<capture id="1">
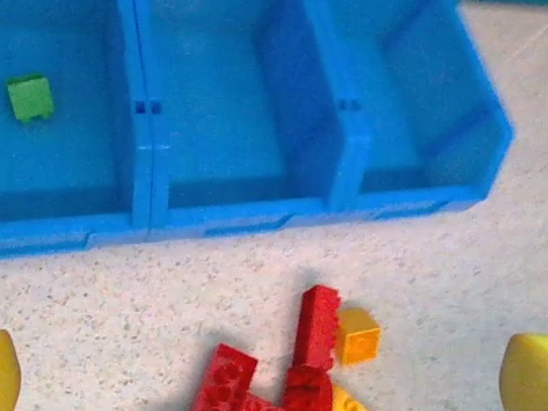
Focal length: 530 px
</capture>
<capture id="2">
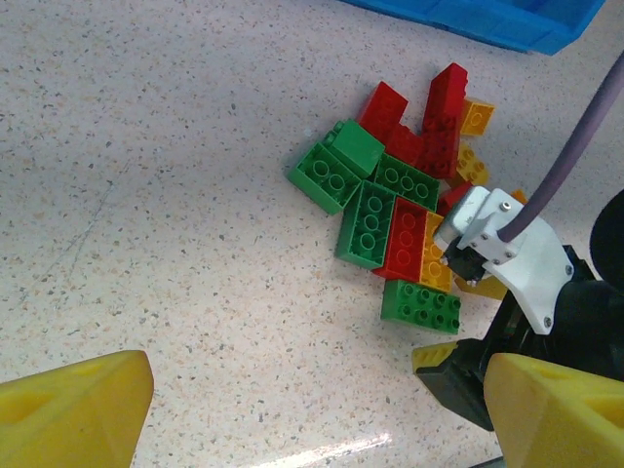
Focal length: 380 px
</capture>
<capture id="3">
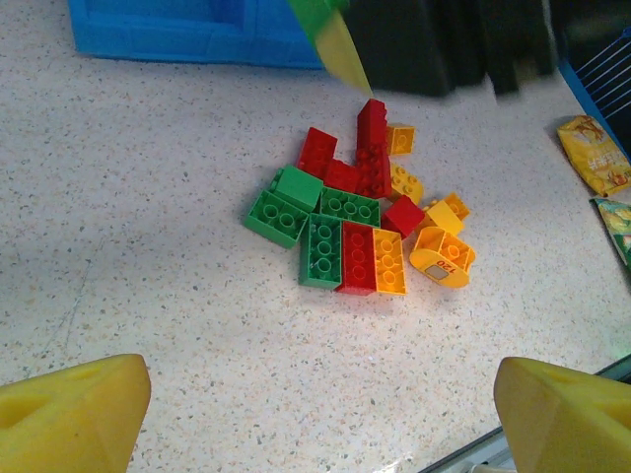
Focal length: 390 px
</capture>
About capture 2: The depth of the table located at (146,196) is 10.0 inches.
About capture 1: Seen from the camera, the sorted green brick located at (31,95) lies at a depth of 16.2 inches.
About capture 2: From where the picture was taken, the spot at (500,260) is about 7.7 inches away.
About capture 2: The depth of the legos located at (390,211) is 11.9 inches.
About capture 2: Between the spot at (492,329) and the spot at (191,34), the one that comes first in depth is the spot at (492,329).
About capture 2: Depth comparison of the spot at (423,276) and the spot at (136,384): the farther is the spot at (423,276).
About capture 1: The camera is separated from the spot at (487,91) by 18.0 inches.
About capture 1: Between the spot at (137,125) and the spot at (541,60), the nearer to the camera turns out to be the spot at (137,125).
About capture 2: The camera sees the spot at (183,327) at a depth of 9.6 inches.
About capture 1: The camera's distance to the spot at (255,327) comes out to 16.8 inches.
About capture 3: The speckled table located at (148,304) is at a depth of 11.3 inches.
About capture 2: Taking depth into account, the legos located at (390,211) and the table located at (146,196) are 7.1 inches apart.
